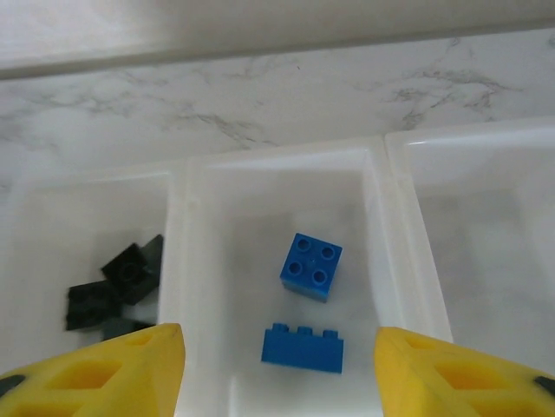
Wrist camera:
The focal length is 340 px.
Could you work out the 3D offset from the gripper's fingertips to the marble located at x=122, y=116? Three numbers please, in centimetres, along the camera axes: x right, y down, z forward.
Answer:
(-15.7, -13.1, 24.9)
